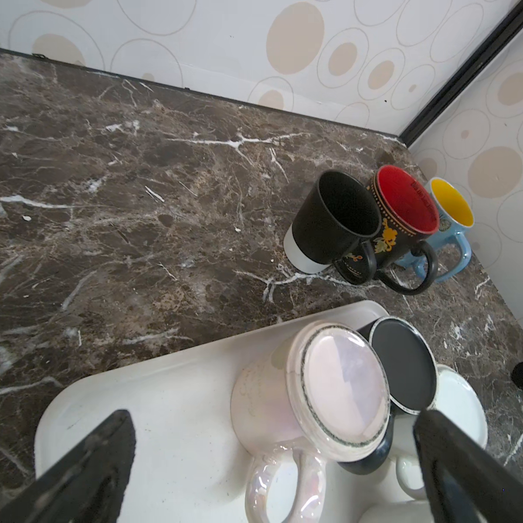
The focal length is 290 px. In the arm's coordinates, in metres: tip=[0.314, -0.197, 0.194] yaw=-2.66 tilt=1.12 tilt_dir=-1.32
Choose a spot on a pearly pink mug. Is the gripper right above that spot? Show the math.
Pearly pink mug: at (314, 393)
Going straight down, the gripper lands at: (173, 460)
Error right in the picture ≈ 0.059 m
Error up in the picture ≈ 0.029 m
Picture right, in the arm's axes = (cos(yaw), sin(yaw)) = (cos(-2.66), sin(-2.66)) = (-0.886, -0.463)
Picture up, in the arm's axes = (-sin(yaw), cos(yaw)) = (0.463, -0.886)
Move = error right × picture right + error up × picture up = 0.059 × (-0.886, -0.463) + 0.029 × (0.463, -0.886) = (-0.039, -0.053) m
New position = tip + move = (0.314, -0.197) + (-0.039, -0.053) = (0.275, -0.250) m
Distance to move = √((-0.039)² + (-0.053)²) = 0.066 m
Lined up (within 0.02 m)? 0.066 ≥ 0.02, so no
